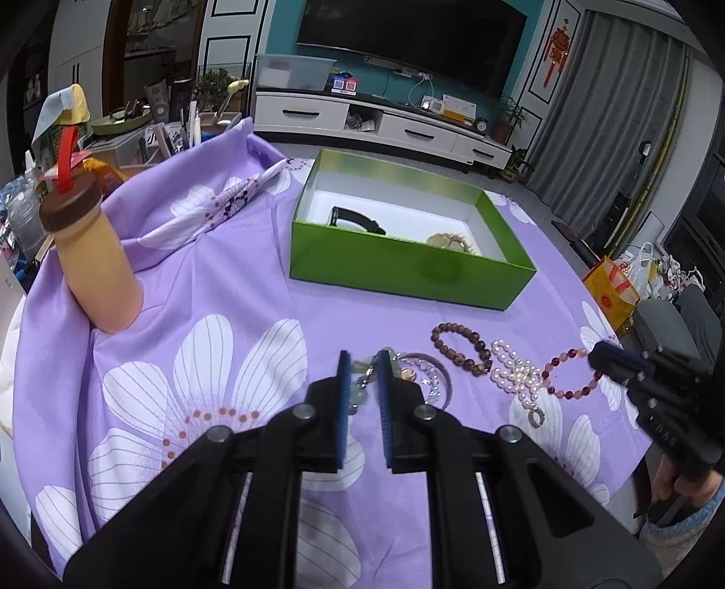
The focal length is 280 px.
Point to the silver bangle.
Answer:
(437, 376)

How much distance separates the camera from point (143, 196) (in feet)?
0.687

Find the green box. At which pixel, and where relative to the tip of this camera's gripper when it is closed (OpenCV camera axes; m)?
(408,267), offset (0.046, -0.054, 0.144)

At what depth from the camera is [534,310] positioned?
349mm

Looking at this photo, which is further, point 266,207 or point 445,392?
point 266,207

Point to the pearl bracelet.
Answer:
[517, 369]

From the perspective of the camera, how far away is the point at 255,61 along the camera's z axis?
4.122 feet

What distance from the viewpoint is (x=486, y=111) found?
6.168 ft

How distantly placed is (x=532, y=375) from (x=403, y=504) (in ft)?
0.666

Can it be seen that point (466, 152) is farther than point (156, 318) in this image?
Yes

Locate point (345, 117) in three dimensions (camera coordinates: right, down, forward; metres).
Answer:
(-0.108, -1.098, 1.560)

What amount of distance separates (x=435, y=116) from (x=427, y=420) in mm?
2122

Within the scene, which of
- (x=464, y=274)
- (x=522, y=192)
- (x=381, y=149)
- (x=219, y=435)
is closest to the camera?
(x=219, y=435)

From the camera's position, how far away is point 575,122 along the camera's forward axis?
1.672 metres

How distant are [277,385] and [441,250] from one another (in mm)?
189

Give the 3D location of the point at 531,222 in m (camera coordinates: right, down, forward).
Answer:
(0.418, -0.161, 0.585)

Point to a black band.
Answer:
(356, 220)

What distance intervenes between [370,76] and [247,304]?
2080 mm

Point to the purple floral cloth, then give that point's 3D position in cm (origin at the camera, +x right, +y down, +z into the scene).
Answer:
(227, 281), at (-12.5, -0.6, 23.7)

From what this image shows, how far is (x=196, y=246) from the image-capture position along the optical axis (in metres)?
0.245

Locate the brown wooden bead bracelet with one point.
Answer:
(460, 347)

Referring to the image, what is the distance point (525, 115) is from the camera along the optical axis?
6.278ft

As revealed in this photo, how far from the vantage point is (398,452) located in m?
0.064
